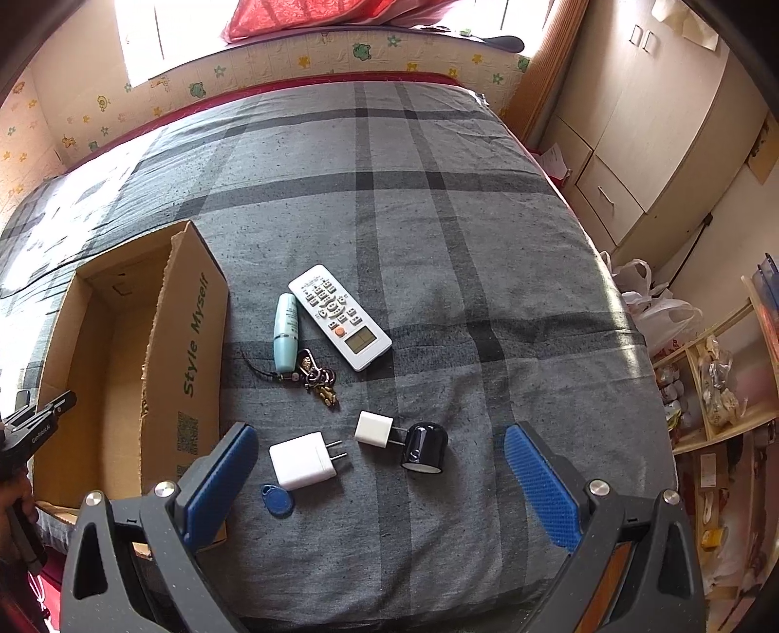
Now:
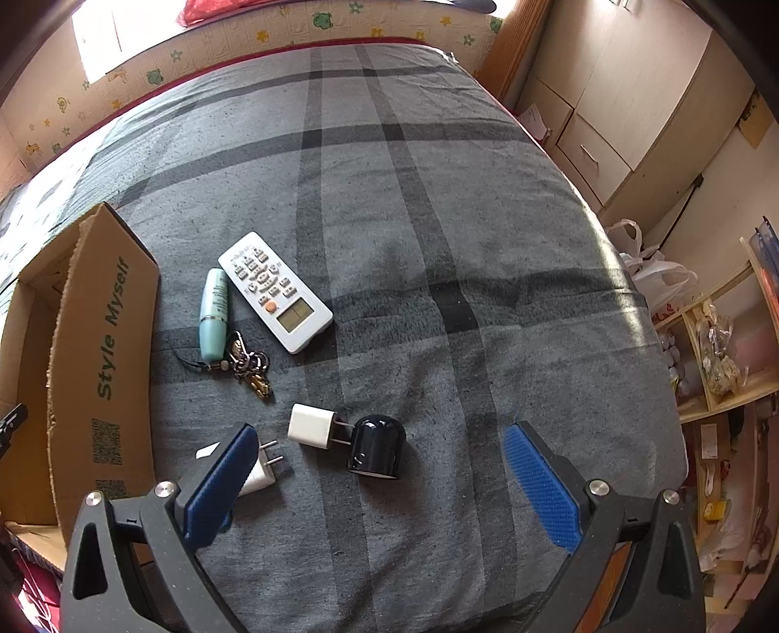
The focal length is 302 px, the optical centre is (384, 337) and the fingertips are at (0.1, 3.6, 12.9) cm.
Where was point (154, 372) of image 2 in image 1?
[225, 377]
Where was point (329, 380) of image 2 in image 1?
[387, 394]
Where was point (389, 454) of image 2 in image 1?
[437, 452]
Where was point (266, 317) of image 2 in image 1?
[335, 340]
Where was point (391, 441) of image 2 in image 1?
[438, 442]
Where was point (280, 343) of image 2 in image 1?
[347, 362]
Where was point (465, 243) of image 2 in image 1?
[496, 289]
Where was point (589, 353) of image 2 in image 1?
[591, 382]
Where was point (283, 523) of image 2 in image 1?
[341, 509]
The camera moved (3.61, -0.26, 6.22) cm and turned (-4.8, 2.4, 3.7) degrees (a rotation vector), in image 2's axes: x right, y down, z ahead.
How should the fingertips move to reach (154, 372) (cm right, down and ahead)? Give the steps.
Match in image 1: (225, 377)
Lens distortion: too large to triangulate
Estimated depth ≈ 21.9 cm
Right of the camera ≈ -21.4 cm
Down from the camera ≈ 3.2 cm
Offset = (right, down, depth) - fingertips = (-21.4, 3.2, 21.9) - (0.1, 3.6, 12.9) = (-21.5, -0.4, 9.0) cm
Is that point where the fingertips would close? no
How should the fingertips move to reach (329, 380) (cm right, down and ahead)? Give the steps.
Match in image 1: (387, 394)
Lens distortion: small
Without the rotation = (387, 394) rotated by (4.8, -2.4, -3.7) degrees = (377, 368)
Disparity in x = 377 - 329 = 48 px
Pixels from centre = 377 - 384 = -7 px
Depth = (focal length × move right - pixels from centre × move ahead) / disparity = (302 × 3.61 - (-7) × 6.22) / 48 = (1090.22 - (-43.54)) / 48 = 1133.76 / 48 = 23.6 cm
Right of the camera = (x - centre x) × depth / focal length = (329 - 384) × 23.6 / 302 = -4.3 cm
Down from the camera = (y - centre y) × depth / focal length = (380 - 337) × 23.6 / 302 = 3.4 cm
Offset = (right, down, depth) - fingertips = (-4.3, 3.4, 23.6) - (0.1, 3.6, 12.9) = (-4.4, -0.2, 10.7) cm
Is that point where the fingertips would close? no
